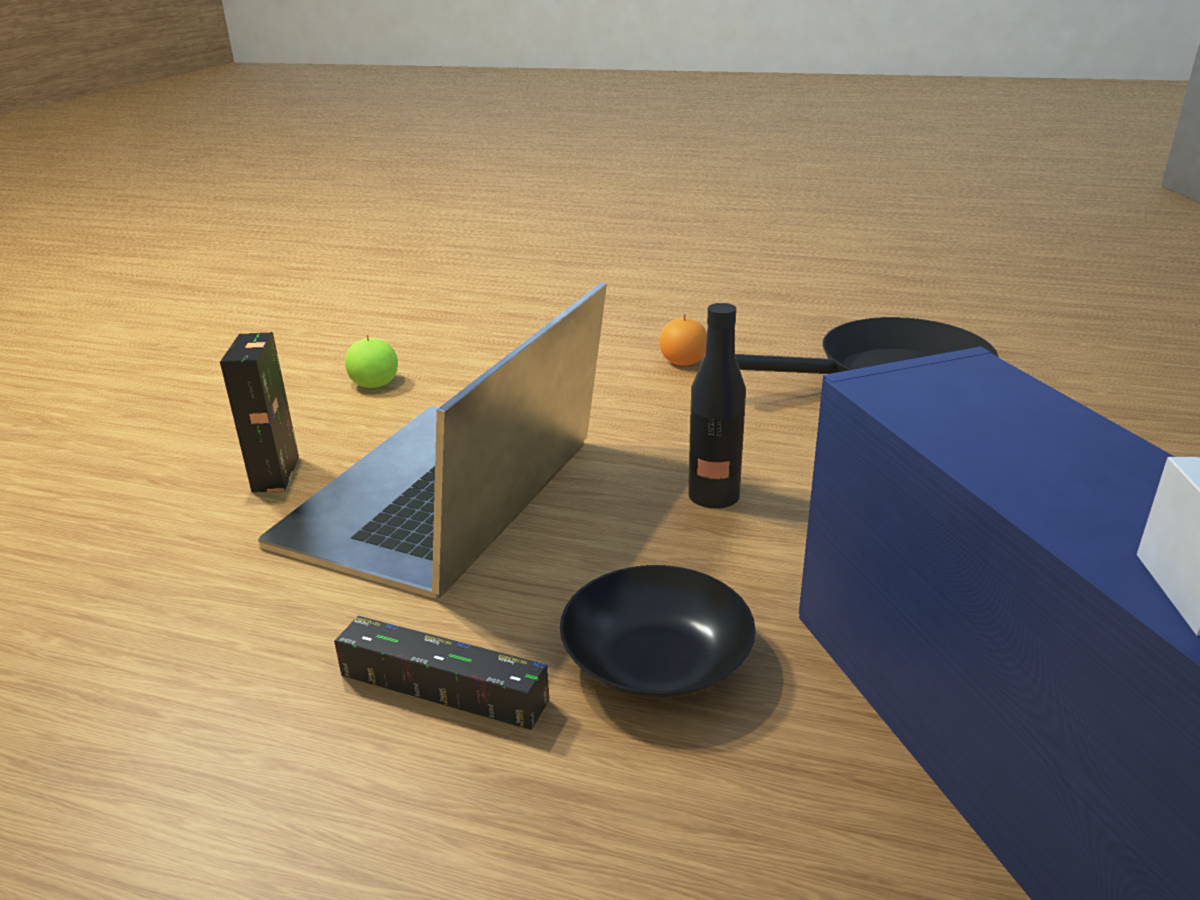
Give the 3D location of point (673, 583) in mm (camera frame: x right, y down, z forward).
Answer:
(71, 129, 912)

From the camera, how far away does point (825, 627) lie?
85.7 centimetres

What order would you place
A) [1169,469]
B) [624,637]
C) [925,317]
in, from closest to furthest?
1. [1169,469]
2. [624,637]
3. [925,317]

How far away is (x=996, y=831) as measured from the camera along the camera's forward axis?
0.667m

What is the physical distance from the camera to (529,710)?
2.547 ft

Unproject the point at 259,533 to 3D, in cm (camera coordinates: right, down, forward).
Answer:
(-38.0, 9.3, 105.2)

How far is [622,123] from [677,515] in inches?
90.07

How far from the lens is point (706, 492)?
106.6 centimetres

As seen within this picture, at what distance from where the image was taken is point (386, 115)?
327.6cm

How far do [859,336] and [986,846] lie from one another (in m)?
0.888

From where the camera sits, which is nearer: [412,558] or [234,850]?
[234,850]

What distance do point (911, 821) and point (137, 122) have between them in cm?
346.2

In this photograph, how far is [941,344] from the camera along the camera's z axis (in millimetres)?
1413

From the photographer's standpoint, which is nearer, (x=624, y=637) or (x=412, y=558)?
(x=624, y=637)

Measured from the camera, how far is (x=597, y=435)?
1.231m

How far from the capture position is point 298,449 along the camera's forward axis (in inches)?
47.93

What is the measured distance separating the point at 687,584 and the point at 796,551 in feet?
0.509
